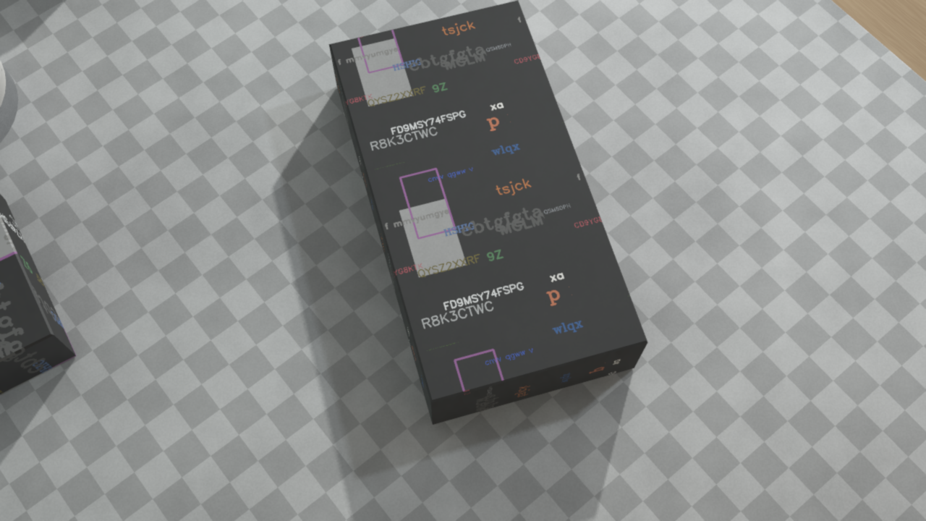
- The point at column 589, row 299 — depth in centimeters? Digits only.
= 41.5
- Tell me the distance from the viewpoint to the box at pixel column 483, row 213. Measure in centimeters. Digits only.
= 43.0
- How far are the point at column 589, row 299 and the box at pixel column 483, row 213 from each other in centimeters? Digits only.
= 5.7
